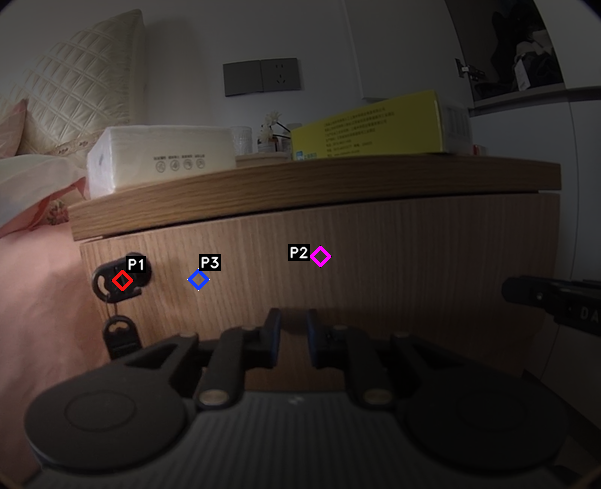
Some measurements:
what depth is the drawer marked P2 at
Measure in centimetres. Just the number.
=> 17.2
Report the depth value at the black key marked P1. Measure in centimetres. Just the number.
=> 14.7
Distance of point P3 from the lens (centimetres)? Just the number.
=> 17.0
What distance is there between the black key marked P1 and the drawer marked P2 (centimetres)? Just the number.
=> 12.7
